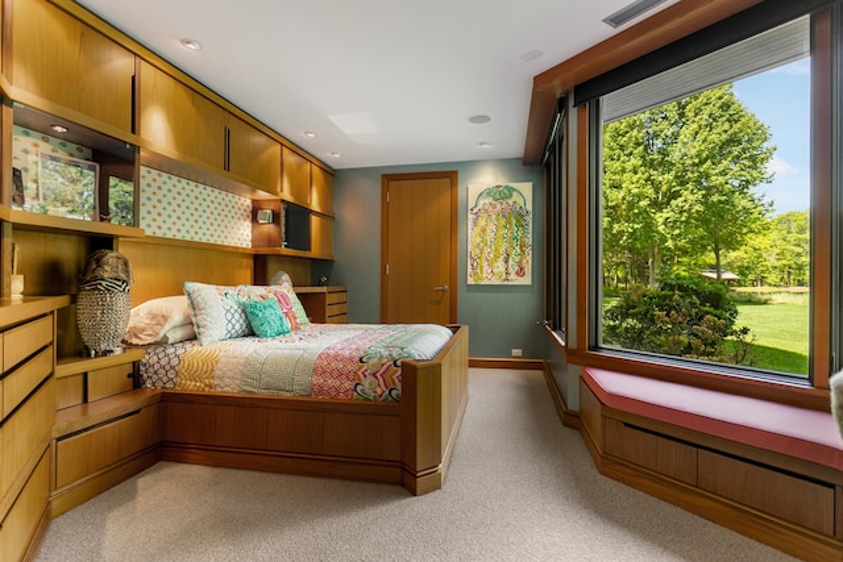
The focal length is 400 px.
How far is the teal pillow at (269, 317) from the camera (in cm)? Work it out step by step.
Opposite edges: (258, 299), (274, 337)
Actual size ≈ 29.0 cm
Size in the image = √((274 - 258)² + (337 - 299)²) = 41 px
Distance from the camera = focal length · actual size / size in the image = 400 · 29.0 / 41 = 282.9 cm
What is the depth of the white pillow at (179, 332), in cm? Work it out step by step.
Opposite edges: (159, 340), (195, 332)
Actual size ≈ 23.6 cm
Size in the image = √((195 - 159)² + (340 - 332)²) = 37 px
Distance from the camera = focal length · actual size / size in the image = 400 · 23.6 / 37 = 255.1 cm
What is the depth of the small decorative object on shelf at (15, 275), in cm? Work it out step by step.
Opposite edges: (17, 243), (16, 298)
Actual size ≈ 24.7 cm
Size in the image = √((17 - 16)² + (298 - 243)²) = 55 px
Distance from the camera = focal length · actual size / size in the image = 400 · 24.7 / 55 = 179.6 cm
